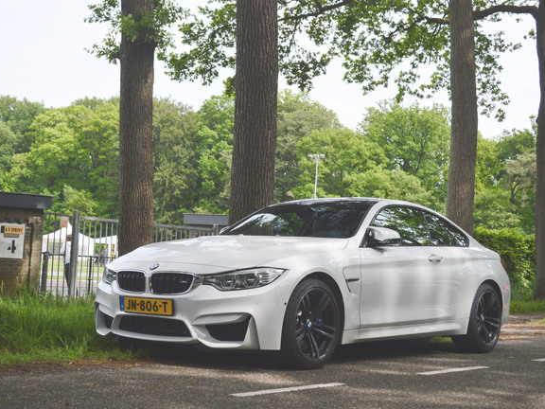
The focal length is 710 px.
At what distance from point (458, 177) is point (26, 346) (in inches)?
393

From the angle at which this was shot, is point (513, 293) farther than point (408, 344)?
Yes

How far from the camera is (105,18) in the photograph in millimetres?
14522

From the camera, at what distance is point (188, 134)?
62.7m

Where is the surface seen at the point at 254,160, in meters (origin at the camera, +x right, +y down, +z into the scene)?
(-0.25, -0.59, 9.48)

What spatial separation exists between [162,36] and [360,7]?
9904 mm

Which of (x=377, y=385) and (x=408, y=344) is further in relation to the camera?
(x=408, y=344)

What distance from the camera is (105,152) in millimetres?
62483

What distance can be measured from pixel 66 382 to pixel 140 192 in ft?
24.8

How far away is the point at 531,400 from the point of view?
207 inches

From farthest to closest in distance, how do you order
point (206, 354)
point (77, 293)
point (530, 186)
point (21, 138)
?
point (21, 138)
point (530, 186)
point (77, 293)
point (206, 354)

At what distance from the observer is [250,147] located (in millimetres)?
9489

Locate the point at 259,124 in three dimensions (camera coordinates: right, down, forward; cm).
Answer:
(-17, -108, 952)

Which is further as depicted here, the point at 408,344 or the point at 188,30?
the point at 188,30

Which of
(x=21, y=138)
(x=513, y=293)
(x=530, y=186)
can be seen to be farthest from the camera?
(x=21, y=138)

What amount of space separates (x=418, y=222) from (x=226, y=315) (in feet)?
10.1

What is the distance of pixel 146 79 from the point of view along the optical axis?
41.4ft

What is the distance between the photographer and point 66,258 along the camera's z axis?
13.5 metres

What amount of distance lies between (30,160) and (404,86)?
4673 cm

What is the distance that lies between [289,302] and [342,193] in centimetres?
5165

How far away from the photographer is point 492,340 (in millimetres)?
8305

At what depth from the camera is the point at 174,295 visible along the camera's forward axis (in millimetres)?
5975

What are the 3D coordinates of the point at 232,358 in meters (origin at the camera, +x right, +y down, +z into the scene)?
(-0.38, 1.45, 6.68)
